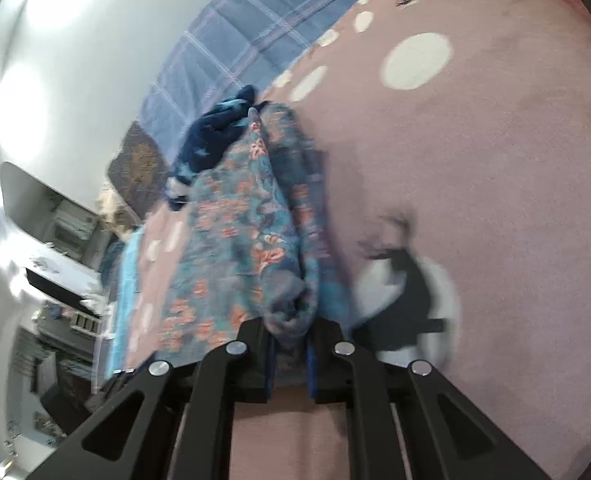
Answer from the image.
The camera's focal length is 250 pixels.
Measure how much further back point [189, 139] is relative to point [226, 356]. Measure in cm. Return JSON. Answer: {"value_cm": 34.0}
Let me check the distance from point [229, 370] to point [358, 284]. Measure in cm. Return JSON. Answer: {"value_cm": 8.5}
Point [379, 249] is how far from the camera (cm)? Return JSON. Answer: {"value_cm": 13.1}
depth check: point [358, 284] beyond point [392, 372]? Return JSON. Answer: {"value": true}
